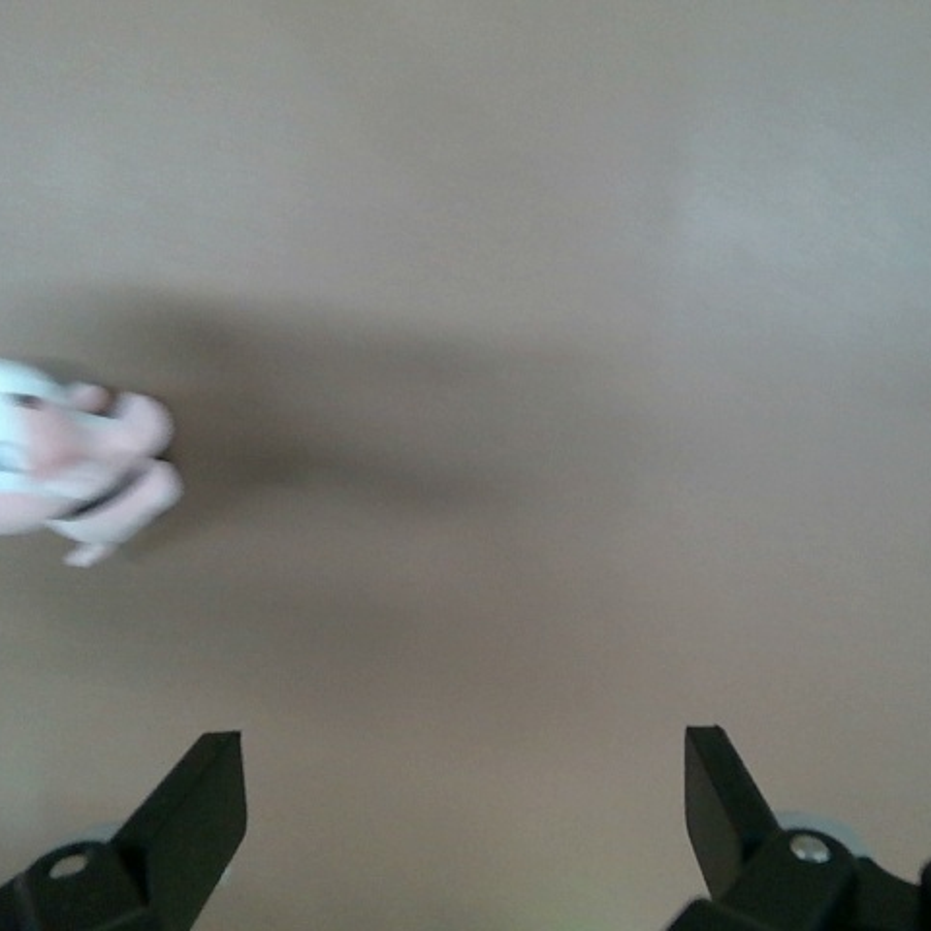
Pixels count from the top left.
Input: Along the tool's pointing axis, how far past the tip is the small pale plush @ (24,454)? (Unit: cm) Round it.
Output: 30
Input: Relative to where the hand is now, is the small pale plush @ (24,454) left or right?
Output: left
